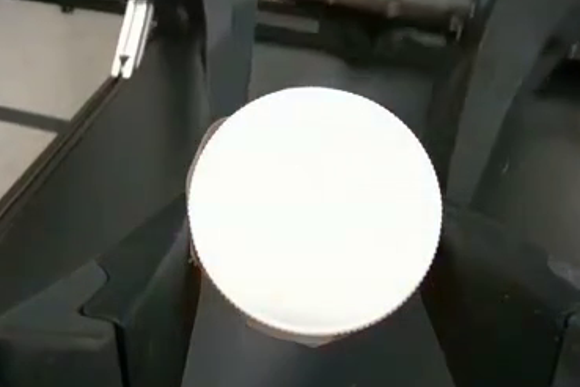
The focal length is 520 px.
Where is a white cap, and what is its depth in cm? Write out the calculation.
Pixel: (313, 199)
Edge pixels: (245, 106), (384, 315)
Size in pixels = √((384 − 245)² + (315 − 106)²) = 251 px
Actual size ≈ 4.3 cm
Distance = focal length × actual size / size in pixels = 520 × 4.3 / 251 = 8.9 cm
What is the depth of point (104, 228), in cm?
34.4
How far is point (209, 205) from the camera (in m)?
0.089
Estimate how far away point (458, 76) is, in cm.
14.7
